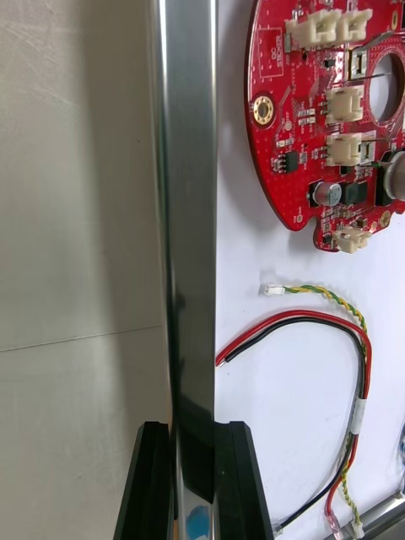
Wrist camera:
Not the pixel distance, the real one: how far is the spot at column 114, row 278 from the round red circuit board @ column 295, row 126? 7.7 cm
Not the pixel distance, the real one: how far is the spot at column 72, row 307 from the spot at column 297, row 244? 8.8 cm
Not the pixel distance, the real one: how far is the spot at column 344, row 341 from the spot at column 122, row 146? 13.8 cm
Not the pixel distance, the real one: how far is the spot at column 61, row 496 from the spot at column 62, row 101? 15.3 cm
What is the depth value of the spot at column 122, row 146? 9.9 cm
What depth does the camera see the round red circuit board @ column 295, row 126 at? 10.5 cm
